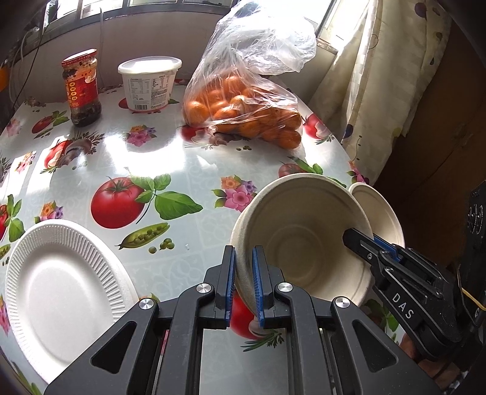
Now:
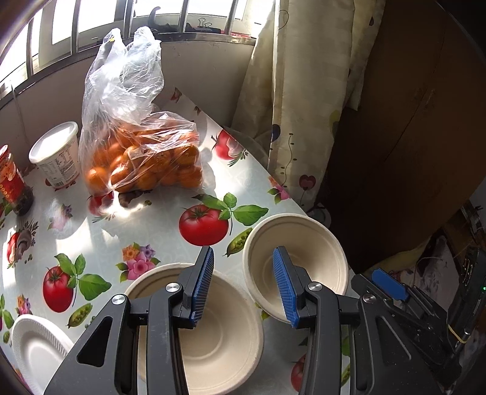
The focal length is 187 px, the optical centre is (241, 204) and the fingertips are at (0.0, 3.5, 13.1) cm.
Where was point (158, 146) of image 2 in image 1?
[272, 102]
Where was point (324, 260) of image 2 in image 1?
[386, 232]
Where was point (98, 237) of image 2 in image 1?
[191, 161]
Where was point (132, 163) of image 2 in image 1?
[245, 108]
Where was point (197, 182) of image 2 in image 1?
[295, 145]
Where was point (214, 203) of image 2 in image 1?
[306, 167]
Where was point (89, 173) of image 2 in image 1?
[192, 102]
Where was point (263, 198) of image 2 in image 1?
[343, 177]
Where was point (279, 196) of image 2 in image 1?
[355, 178]
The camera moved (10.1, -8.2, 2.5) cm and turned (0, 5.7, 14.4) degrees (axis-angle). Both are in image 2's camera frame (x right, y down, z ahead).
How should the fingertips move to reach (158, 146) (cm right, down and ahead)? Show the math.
Match in image 1: (272, 102)
Lens distortion: too large to triangulate
Depth by eye ≈ 24.1 cm
Right of the camera ≈ -11.9 cm
Down from the camera ≈ -8.3 cm
From the fingertips = (right, down, depth) − fingertips = (-11.9, -8.3, 24.1) − (0.0, 3.5, 13.1) = (-11.9, -11.8, 11.0) cm
Between the fingers? no
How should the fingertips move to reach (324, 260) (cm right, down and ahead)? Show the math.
Match in image 1: (386, 232)
Lens distortion: too large to triangulate
Depth by eye ≈ 21.9 cm
Right of the camera ≈ 10.8 cm
Down from the camera ≈ 7.4 cm
From the fingertips = (right, down, depth) − fingertips = (10.8, 7.4, 21.9) − (0.0, 3.5, 13.1) = (10.8, 3.9, 8.8) cm
Between the fingers? no
